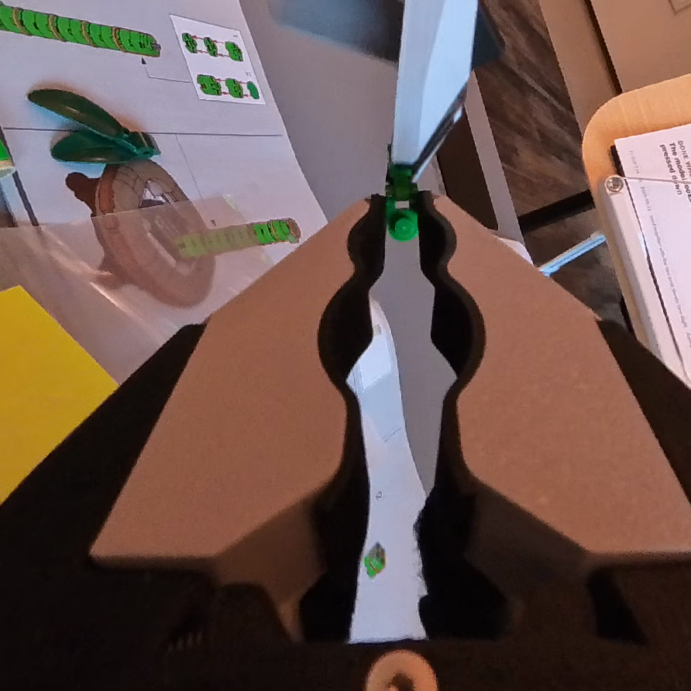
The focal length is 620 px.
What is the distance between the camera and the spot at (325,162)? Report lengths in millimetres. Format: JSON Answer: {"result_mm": 393}
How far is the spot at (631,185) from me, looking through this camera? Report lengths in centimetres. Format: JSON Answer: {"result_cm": 42.7}
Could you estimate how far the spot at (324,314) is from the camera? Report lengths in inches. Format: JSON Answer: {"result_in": 3.9}
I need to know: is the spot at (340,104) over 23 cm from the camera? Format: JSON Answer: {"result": true}
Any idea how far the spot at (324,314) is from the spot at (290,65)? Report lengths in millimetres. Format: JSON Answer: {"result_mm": 344}
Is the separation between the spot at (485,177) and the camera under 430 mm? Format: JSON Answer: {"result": false}
